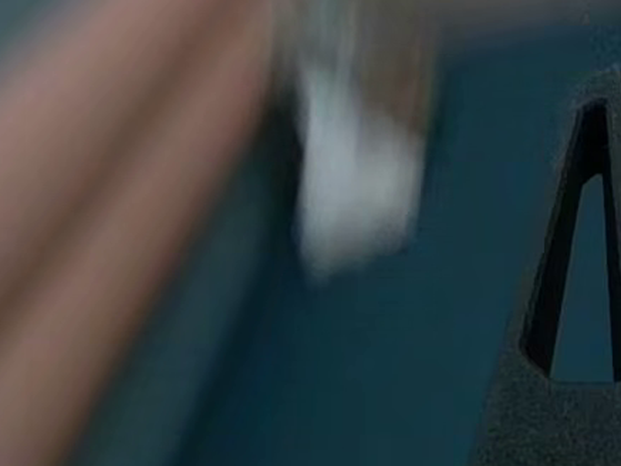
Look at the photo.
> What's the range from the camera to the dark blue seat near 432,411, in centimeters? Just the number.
87
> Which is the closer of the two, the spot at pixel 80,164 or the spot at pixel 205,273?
spot at pixel 80,164
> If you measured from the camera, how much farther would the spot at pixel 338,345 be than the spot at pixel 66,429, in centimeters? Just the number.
23
